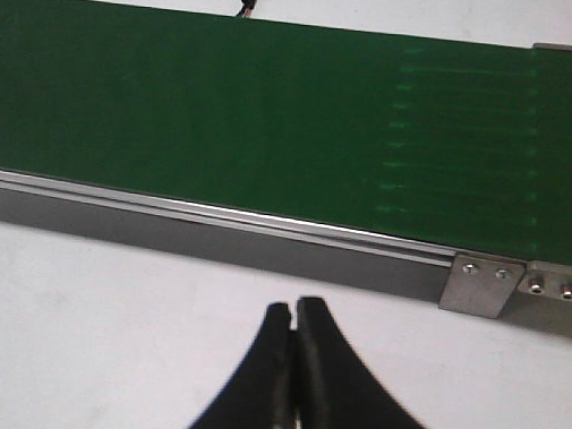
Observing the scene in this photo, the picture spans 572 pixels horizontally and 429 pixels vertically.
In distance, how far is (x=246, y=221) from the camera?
0.298 m

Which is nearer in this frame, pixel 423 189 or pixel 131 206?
pixel 423 189

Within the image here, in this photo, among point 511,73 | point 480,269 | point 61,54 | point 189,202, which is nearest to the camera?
point 480,269

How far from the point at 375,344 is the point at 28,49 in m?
0.294

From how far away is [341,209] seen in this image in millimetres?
290

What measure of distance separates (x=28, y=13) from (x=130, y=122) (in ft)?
0.446

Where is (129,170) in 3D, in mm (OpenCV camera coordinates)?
(-88, -25, 316)

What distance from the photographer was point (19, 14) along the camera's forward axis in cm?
39.2

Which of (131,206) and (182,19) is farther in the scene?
(182,19)

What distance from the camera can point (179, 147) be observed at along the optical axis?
1.053ft

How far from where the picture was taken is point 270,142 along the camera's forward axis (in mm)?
317

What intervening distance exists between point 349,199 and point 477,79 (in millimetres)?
113

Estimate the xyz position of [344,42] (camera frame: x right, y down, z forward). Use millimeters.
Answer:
(38, -111, 352)

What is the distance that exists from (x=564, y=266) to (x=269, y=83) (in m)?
0.193

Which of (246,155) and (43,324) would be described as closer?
(246,155)

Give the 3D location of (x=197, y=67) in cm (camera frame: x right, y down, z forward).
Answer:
(-5.6, -9.4, 35.2)

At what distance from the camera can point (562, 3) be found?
0.451 meters

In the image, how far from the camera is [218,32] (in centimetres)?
36.7

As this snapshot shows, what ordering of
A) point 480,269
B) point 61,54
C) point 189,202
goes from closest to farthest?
point 480,269 < point 189,202 < point 61,54

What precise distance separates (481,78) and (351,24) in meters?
0.167

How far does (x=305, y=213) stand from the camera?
0.956ft

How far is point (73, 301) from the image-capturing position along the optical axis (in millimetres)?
356

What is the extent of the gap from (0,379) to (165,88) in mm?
198
